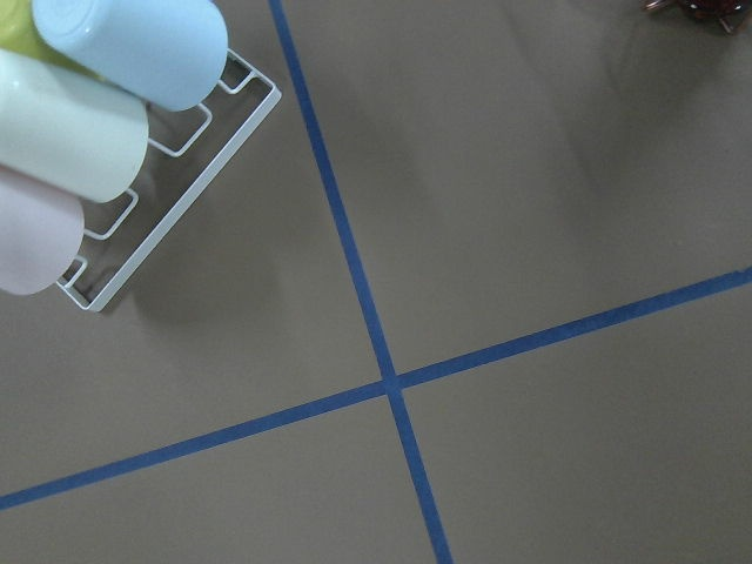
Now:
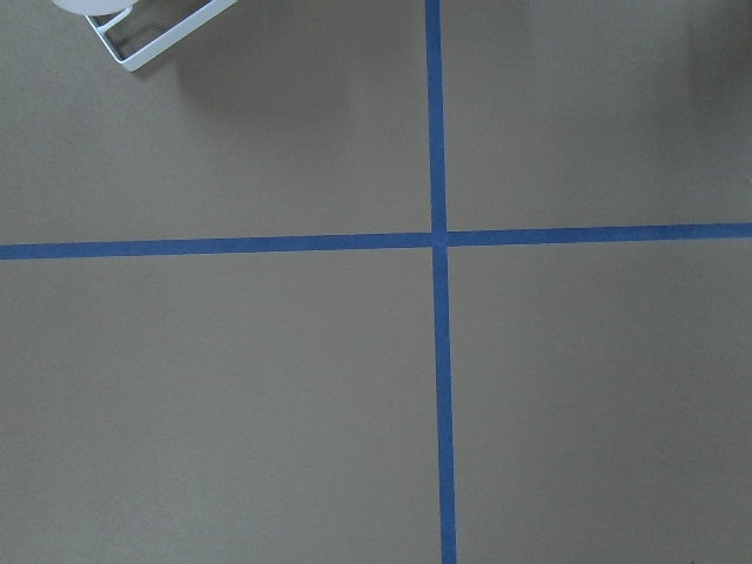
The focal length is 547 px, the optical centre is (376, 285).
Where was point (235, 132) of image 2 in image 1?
[190, 337]
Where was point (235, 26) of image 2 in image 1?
[173, 248]
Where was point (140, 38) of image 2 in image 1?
[102, 280]
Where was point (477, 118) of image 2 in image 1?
[395, 263]
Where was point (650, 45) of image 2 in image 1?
[534, 151]
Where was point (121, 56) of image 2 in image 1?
[88, 301]
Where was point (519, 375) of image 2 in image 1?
[509, 503]
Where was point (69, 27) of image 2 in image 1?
[46, 289]
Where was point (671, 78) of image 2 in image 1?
[564, 173]
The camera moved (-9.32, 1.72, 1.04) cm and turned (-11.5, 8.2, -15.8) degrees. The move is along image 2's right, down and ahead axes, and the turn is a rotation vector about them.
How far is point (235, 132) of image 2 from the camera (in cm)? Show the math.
Match in image 1: (190, 337)
Lens distortion: small
Corrected for the turn = (190, 337) rotated by (11.5, -8.2, 15.8) degrees = (103, 160)
Parallax in x = 103 - 235 = -132 px
Pixels from centre = 103 - 376 = -273 px
Depth = (focal length * move right - pixels from centre * move ahead) / parallax = (547 * (-9.32) - (-273) * 1.04) / (-132) = (-5098.04 - (-283.92)) / (-132) = -4814.12 / (-132) = 36.5 cm
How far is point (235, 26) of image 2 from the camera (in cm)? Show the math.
Match in image 1: (173, 248)
Lens distortion: small
Corrected for the turn = (173, 248) rotated by (11.5, -8.2, 15.8) degrees = (103, 57)
Parallax in x = 103 - 235 = -132 px
Pixels from centre = 103 - 376 = -273 px
Depth = (focal length * move right - pixels from centre * move ahead) / parallax = (547 * (-9.32) - (-273) * 1.04) / (-132) = (-5098.04 - (-283.92)) / (-132) = -4814.12 / (-132) = 36.5 cm
